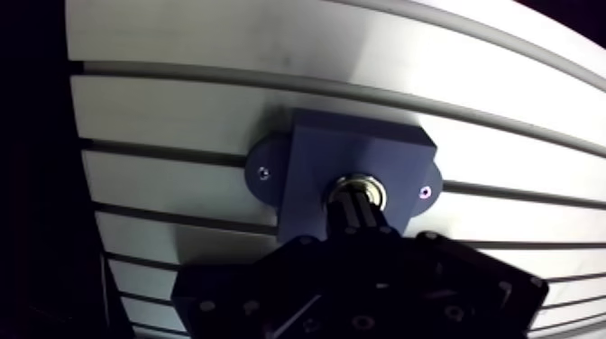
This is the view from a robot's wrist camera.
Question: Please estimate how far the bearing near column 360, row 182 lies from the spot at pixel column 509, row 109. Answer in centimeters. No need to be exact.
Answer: Estimated: 11 centimeters.

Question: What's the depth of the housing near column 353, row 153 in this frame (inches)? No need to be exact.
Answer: Depth: 7 inches.

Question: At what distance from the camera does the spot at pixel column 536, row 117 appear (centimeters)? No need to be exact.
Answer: The depth is 18 centimeters.

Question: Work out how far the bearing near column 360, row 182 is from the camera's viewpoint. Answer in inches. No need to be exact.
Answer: Depth: 7 inches.

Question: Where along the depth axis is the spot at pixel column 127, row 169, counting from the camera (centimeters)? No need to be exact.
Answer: Approximately 20 centimeters.

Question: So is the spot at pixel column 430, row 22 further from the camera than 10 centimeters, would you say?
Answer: yes

